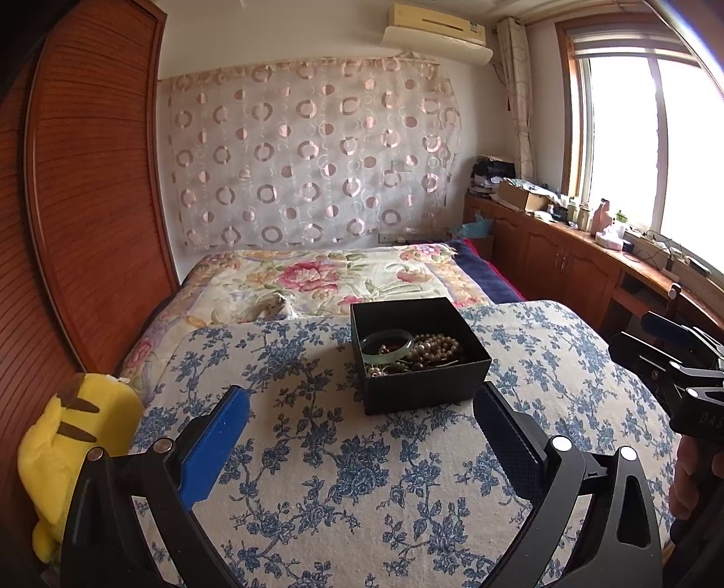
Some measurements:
> What's the range from the camera to point (271,169) in cm? Leave out the unit.
178.6
> Tell me the distance from the camera to point (242,512). Give it in cm. Leave out the unit.
16.9
> What's the depth of point (497,341) in this frame in cm? Leave out the unit.
36.3
> Now determine: point (139,411) or point (261,168), which is farther from the camera?
point (261,168)
